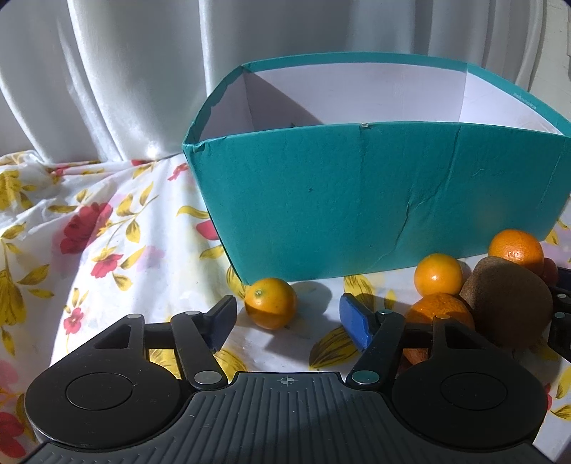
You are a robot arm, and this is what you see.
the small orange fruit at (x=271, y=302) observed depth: 0.142 m
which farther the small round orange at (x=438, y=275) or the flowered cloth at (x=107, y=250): the flowered cloth
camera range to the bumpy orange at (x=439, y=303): 0.120 m
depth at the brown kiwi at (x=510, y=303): 0.103 m
